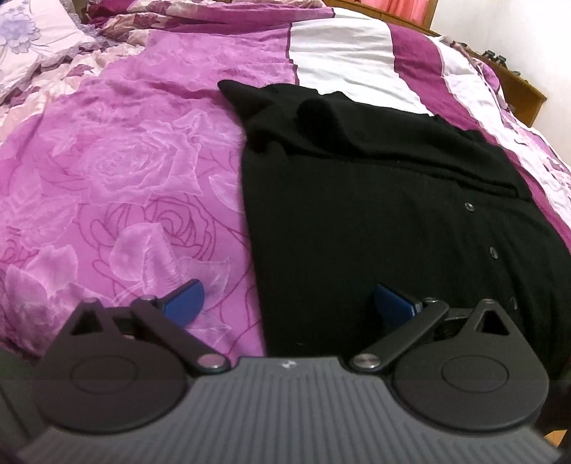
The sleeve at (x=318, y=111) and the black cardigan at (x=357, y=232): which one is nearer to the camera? the black cardigan
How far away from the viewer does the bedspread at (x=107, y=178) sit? approximately 16.9 cm
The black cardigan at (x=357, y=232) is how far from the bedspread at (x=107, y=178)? approximately 19.0 cm
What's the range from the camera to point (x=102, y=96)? approximately 25.9 cm
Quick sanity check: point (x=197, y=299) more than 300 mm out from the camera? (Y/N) N
